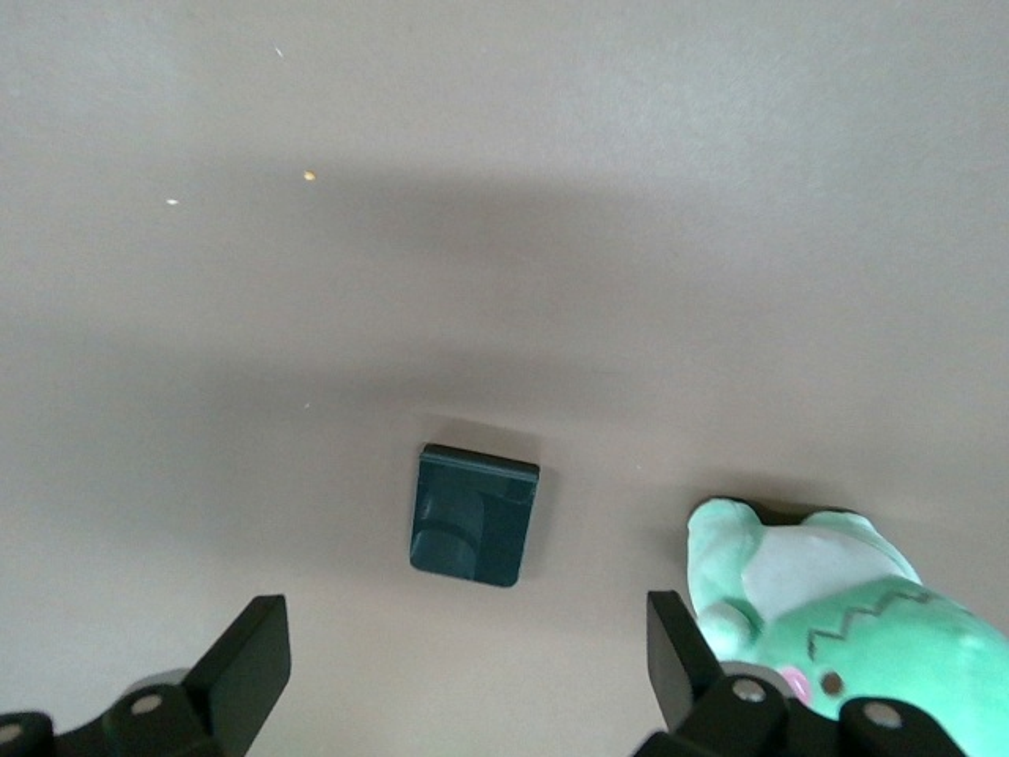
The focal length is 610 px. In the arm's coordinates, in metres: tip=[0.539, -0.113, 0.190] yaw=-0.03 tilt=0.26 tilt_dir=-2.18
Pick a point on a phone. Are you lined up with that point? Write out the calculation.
Phone: at (473, 514)
Spot straight below the gripper: (535, 373)
Error right in the picture ~ -0.036 m
Error up in the picture ~ -0.088 m
Picture right, in the arm's axes = (cos(yaw), sin(yaw)) = (cos(-0.03), sin(-0.03)) = (1.000, -0.030)
Picture up, in the arm's axes = (-sin(yaw), cos(yaw)) = (0.030, 1.000)
Move = error right * picture right + error up * picture up = -0.036 * (1.000, -0.030) + (-0.088) * (0.030, 1.000) = (-0.039, -0.087) m
Target = tip + move = (0.539, -0.113) + (-0.039, -0.087) = (0.500, -0.200) m
Distance to move = sqrt((-0.039)**2 + (-0.087)**2) = 0.095 m
Lined up (within 0.02 m)? 0.095 >= 0.02, so no
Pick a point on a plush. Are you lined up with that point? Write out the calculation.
Plush: at (828, 607)
Spot straight below the gripper: (535, 373)
Error right in the picture ~ 0.127 m
Error up in the picture ~ -0.052 m
Picture right, in the arm's axes = (cos(yaw), sin(yaw)) = (cos(-0.03), sin(-0.03)) = (1.000, -0.030)
Picture up, in the arm's axes = (-sin(yaw), cos(yaw)) = (0.030, 1.000)
Move = error right * picture right + error up * picture up = 0.127 * (1.000, -0.030) + (-0.052) * (0.030, 1.000) = (0.125, -0.056) m
Target = tip + move = (0.539, -0.113) + (0.125, -0.056) = (0.664, -0.169) m
Distance to move = sqrt(0.125**2 + (-0.056)**2) = 0.137 m
Lined up (within 0.02 m)? 0.137 >= 0.02, so no
